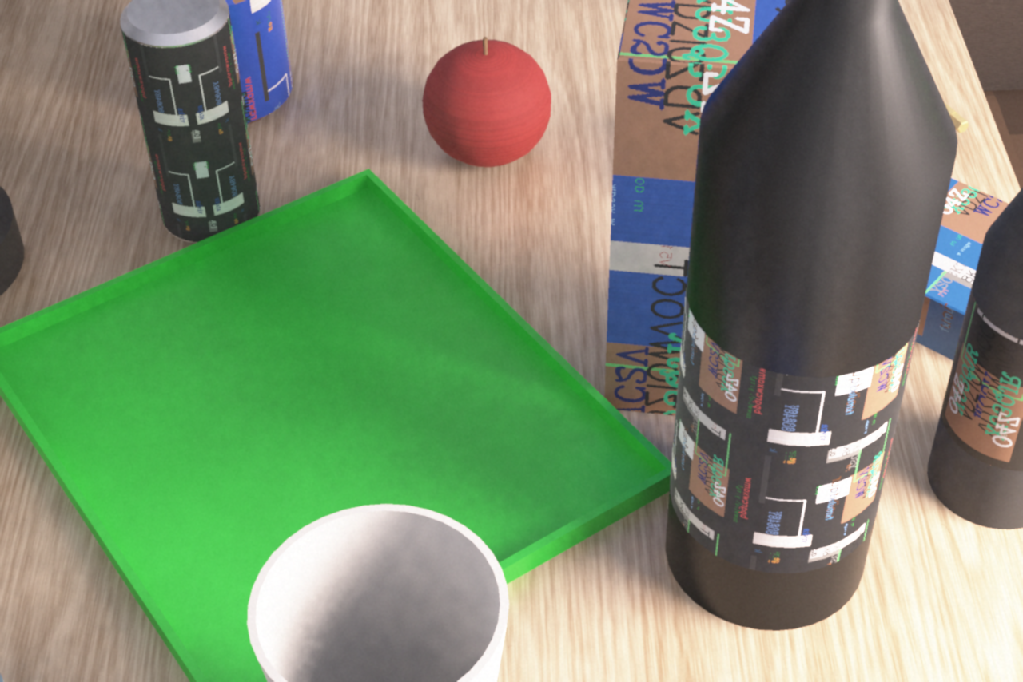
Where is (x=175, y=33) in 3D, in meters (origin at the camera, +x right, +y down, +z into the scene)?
(-0.161, -0.147, 0.788)

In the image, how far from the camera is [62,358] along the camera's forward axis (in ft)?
2.68

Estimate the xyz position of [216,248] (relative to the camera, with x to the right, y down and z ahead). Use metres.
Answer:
(-0.156, -0.049, 0.870)

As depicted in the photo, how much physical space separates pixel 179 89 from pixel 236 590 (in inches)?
9.97

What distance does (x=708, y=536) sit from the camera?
2.212ft

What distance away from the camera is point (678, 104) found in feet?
2.16

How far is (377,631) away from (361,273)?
0.872 feet

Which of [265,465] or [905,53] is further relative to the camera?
[265,465]

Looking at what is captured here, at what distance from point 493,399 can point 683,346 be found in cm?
17.6

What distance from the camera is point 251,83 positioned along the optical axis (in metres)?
0.93

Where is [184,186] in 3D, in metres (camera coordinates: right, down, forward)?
(-0.169, -0.080, 0.849)

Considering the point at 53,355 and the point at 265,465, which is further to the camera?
the point at 53,355

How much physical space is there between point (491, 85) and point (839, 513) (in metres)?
0.34

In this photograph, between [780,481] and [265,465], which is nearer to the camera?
[780,481]

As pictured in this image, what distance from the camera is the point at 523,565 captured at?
717 mm

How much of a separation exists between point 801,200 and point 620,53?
143 mm

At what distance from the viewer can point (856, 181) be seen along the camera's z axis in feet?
1.75

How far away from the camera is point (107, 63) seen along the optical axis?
1003 millimetres

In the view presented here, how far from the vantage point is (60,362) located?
815mm

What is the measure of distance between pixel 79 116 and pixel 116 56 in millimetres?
62

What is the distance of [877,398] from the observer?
2.001 ft

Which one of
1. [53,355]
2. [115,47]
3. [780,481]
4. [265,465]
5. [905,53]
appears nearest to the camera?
[905,53]

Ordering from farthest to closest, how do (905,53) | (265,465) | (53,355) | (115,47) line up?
1. (115,47)
2. (53,355)
3. (265,465)
4. (905,53)
